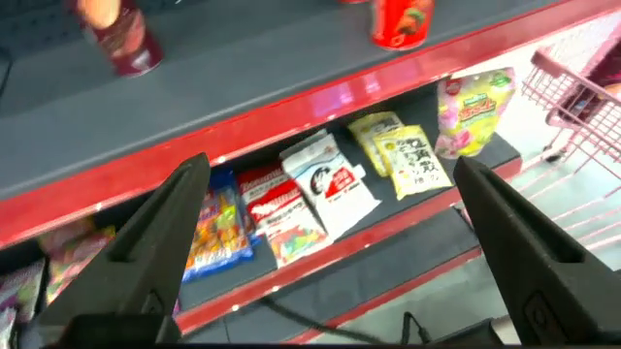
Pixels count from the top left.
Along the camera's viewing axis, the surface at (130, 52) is 366 mm out.
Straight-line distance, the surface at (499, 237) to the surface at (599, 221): 1446 mm.
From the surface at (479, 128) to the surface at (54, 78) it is 780 mm.
